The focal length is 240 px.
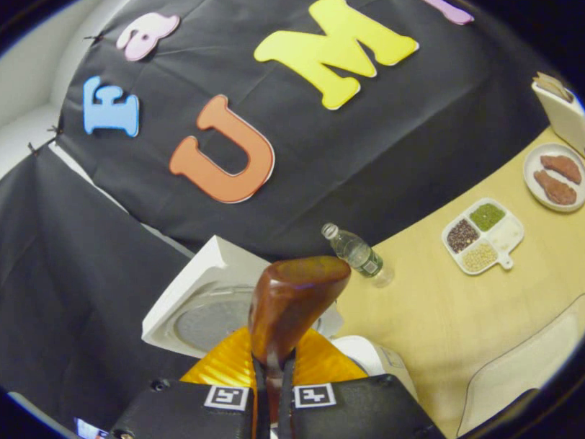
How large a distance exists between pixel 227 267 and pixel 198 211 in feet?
2.041

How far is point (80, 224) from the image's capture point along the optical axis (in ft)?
1.835

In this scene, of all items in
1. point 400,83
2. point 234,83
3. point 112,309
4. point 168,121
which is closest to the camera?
point 400,83

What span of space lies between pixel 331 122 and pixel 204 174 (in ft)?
1.338

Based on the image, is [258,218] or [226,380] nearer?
[226,380]

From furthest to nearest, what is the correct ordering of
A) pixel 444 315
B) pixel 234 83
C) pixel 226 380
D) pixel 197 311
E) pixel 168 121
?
pixel 168 121 → pixel 234 83 → pixel 444 315 → pixel 197 311 → pixel 226 380

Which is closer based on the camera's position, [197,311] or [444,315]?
[197,311]

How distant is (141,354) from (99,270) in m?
0.498

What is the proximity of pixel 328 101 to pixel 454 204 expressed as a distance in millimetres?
434

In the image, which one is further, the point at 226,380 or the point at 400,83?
the point at 400,83

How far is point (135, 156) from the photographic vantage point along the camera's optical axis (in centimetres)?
63.7

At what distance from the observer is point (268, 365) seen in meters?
0.088

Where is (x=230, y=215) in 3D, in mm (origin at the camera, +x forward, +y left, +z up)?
(723, 199, 17)

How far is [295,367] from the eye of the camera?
0.273 ft

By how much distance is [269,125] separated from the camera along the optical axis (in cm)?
56.7

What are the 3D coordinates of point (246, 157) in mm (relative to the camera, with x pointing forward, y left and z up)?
(623, 126, 200)

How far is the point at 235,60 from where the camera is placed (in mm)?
468

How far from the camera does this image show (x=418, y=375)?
27.0cm

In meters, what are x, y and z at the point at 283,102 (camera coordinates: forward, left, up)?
(0.528, 0.015, 0.342)

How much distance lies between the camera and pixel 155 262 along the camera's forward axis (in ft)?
2.171

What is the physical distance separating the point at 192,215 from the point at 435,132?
80.0 centimetres

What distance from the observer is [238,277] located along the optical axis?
0.177 metres

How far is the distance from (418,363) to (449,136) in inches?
23.42
